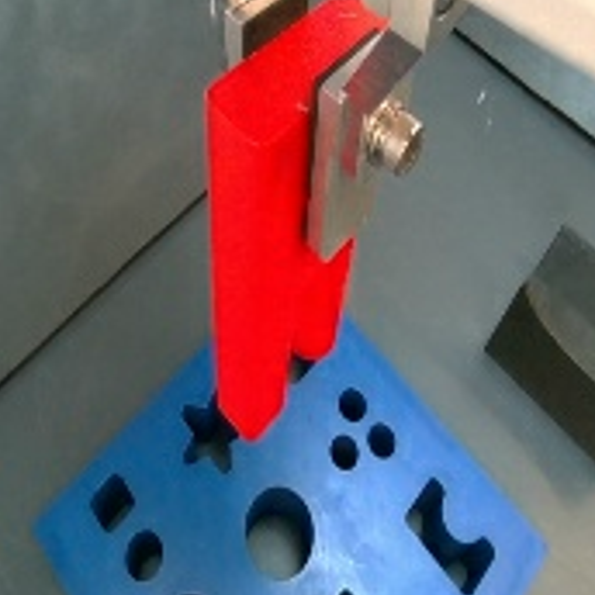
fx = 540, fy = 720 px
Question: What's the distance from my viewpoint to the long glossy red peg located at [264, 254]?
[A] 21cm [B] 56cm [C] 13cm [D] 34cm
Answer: [C] 13cm

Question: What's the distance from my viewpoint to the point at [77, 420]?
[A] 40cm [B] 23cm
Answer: [A] 40cm

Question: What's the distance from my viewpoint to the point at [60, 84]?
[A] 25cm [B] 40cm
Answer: [B] 40cm

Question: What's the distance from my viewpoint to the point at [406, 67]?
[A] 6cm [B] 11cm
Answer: [B] 11cm

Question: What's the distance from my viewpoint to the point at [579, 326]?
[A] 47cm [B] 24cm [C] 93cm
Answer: [A] 47cm

